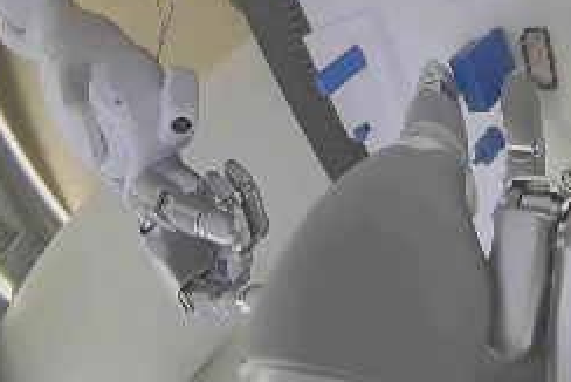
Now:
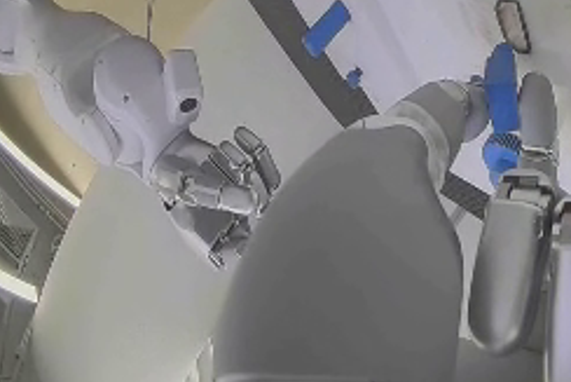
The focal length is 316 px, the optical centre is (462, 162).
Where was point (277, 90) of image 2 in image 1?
[280, 156]
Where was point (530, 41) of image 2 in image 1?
[556, 74]
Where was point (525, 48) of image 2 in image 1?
[550, 83]
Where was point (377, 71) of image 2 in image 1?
[386, 127]
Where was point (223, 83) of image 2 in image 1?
[228, 139]
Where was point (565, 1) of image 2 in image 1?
out of view
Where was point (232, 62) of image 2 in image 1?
[239, 120]
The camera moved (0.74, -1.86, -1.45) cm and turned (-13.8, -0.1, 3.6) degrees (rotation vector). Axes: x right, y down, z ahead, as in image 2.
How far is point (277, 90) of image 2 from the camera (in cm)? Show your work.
Match in image 1: (280, 156)
Lens distortion: too large to triangulate
Estimated depth ≈ 136.3 cm
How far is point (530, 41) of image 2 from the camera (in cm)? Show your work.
Match in image 1: (556, 74)
Lens distortion: too large to triangulate
Estimated depth ≈ 12.8 cm
